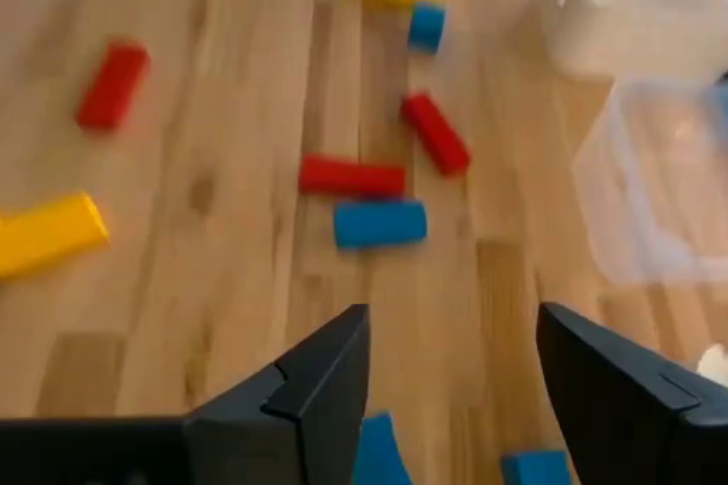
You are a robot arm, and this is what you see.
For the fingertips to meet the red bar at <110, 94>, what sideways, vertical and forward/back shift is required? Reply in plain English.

0.232 meters left, 0.042 meters up and 0.252 meters forward in the gripper frame.

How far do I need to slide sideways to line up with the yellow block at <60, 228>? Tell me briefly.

For the yellow block at <60, 228>: 0.232 meters left.

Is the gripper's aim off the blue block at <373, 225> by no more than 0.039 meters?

no

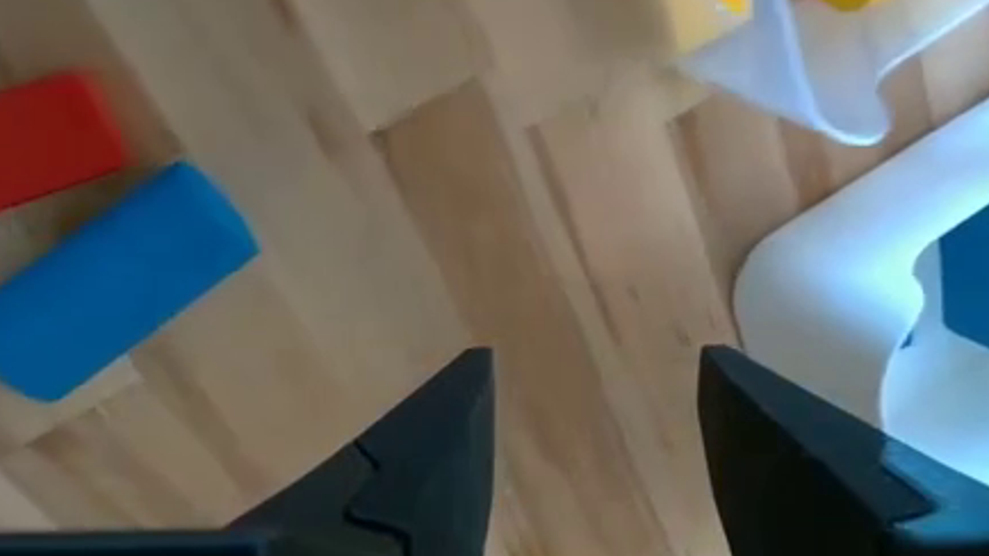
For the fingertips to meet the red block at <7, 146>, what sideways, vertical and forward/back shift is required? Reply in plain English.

0.132 meters left, 0.019 meters up and 0.071 meters forward in the gripper frame.

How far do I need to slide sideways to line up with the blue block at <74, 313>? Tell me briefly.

For the blue block at <74, 313>: 0.120 meters left.

